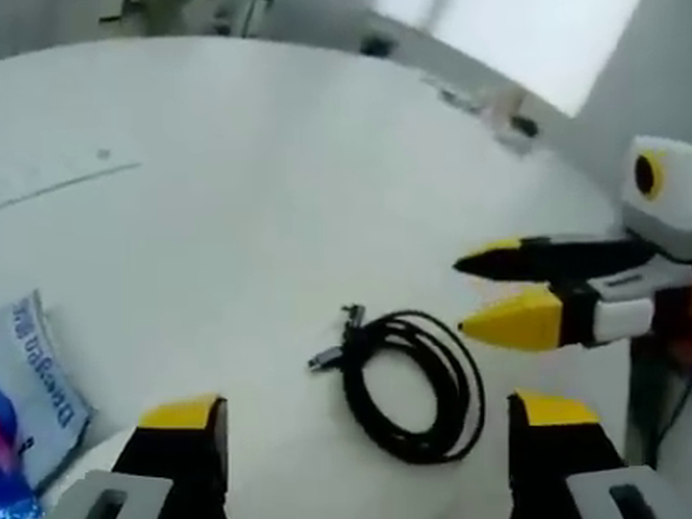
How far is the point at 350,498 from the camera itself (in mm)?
174

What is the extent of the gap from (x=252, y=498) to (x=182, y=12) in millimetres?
3193

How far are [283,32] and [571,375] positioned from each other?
166.5 centimetres

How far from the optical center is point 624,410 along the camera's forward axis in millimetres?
301

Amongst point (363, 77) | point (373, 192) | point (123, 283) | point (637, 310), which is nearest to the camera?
point (637, 310)

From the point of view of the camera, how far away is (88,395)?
15.7 cm

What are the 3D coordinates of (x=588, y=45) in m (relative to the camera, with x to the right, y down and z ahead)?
(1.382, -1.227, 1.400)

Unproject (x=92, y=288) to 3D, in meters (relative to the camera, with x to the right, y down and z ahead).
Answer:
(-0.183, 0.022, 0.206)

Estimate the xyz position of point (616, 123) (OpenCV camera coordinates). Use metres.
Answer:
(1.543, -0.771, 1.479)

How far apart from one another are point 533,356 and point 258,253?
28.6cm

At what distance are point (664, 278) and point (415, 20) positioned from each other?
8.175 feet

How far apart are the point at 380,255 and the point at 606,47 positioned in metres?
2.116

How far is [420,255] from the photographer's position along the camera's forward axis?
1.226 feet

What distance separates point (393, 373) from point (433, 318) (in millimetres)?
54

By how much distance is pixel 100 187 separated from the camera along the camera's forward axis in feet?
0.901

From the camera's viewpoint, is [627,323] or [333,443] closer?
[627,323]

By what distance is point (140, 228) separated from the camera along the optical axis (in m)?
0.262

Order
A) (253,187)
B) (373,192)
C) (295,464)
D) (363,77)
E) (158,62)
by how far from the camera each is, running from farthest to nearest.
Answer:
(363,77) → (158,62) → (373,192) → (253,187) → (295,464)

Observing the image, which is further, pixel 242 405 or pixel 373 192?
pixel 373 192

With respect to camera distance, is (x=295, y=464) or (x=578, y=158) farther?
(x=578, y=158)

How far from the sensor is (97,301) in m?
0.201

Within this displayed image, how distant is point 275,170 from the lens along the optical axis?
396 mm

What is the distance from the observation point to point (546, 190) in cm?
79.2
